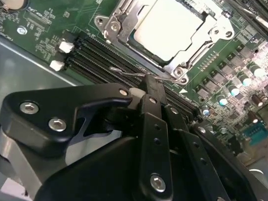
(1) distance from camera to the cpu seen at 171,25?
Solution: 6.2 inches.
(2) Give me the depth of the surface at 204,184.
Solution: 2.8 inches.
(3) Find the depth of the surface at 217,14.
Solution: 6.1 inches.
(4) Q: distance between the surface at 18,157 and the cpu seen at 171,25?
Solution: 5.5 inches.
(5) what depth is the surface at 77,117 at
Solution: 3.4 inches.
